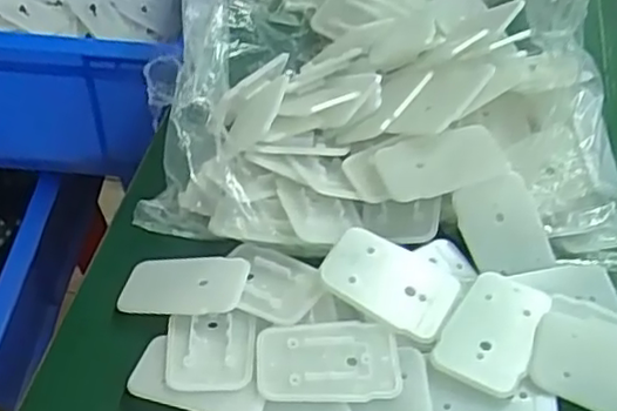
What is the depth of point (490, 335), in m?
0.356
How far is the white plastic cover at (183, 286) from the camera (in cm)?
39.7
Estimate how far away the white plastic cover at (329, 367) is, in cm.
35.9
